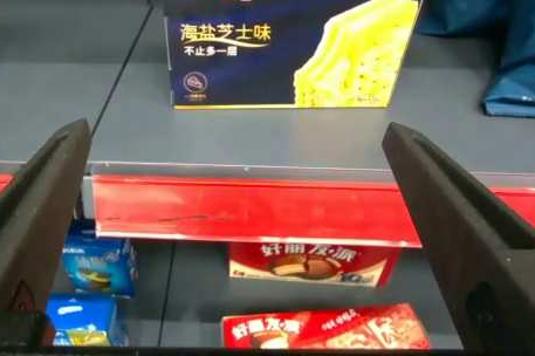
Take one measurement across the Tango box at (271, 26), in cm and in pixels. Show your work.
Physical span ≈ 17.1 cm
Opposite edges: (166, 28), (413, 25)
Apparent span = √((413 − 166)² + (28 − 25)²) = 247 px
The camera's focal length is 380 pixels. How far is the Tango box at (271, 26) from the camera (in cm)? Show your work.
Distance from the camera = focal length × physical span / apparent span = 380 × 17.1 / 247 = 26.3 cm
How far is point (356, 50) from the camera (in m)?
0.273
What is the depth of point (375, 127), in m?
0.276
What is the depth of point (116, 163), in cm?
24.6
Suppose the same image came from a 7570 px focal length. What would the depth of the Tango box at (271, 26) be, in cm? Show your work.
Distance from the camera = focal length × physical span / apparent span = 7570 × 17.1 / 247 = 524.1 cm
